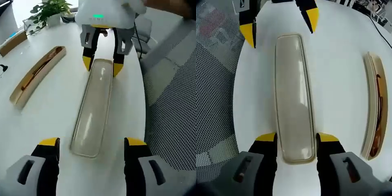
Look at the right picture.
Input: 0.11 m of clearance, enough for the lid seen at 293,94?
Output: yes
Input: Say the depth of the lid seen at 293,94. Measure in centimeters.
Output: 13.0
